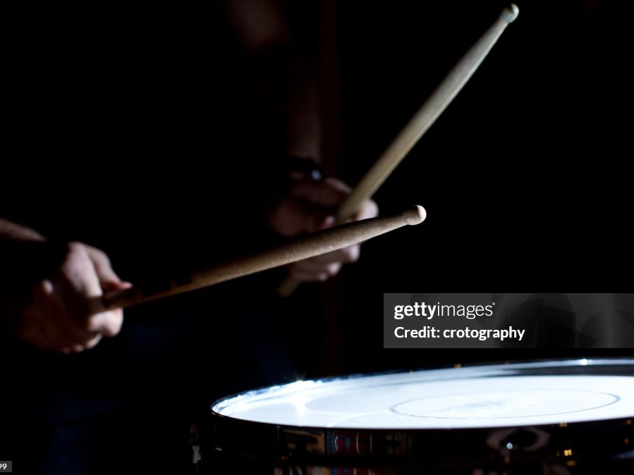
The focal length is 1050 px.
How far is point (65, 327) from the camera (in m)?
1.143
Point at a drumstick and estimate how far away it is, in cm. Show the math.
Position in the image: (273, 258)
Opposite edges: (104, 305), (424, 212)
Size in pixels = √((424 - 104)² + (305 - 212)²) = 333 px
Actual size ≈ 30.0 cm
Depth = focal length × actual size / size in pixels = 1050 × 30.0 / 333 = 94.6 cm
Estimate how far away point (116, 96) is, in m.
1.401
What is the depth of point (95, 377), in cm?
129.7
